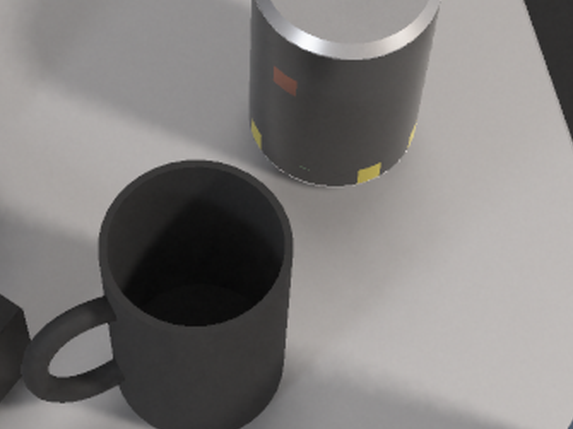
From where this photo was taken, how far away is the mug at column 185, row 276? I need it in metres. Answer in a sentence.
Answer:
It's roughly 0.688 m from the lens.
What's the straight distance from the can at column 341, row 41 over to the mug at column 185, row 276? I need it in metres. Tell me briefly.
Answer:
Looks like 0.125 m.
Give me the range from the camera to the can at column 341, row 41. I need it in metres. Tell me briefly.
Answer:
Around 0.628 m.
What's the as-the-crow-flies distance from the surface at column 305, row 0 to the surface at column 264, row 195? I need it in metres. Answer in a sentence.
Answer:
They're about 0.083 m apart.
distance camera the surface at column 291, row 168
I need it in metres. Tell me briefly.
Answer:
Estimated at 0.715 m.
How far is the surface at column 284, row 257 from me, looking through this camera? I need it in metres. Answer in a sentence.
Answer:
The camera is 0.593 m from the surface at column 284, row 257.
